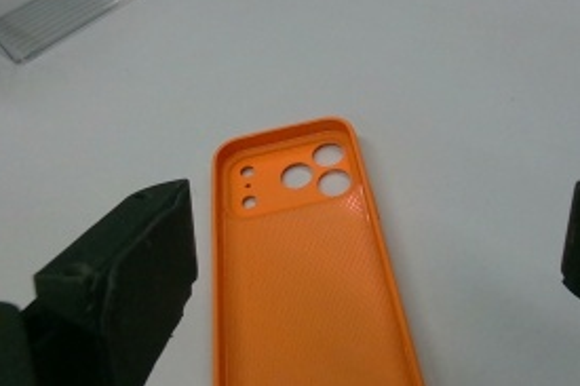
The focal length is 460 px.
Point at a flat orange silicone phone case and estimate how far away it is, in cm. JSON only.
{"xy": [313, 279], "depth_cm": 19.8}
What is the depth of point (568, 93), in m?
0.248
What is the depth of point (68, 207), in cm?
24.6
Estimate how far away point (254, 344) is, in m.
0.183
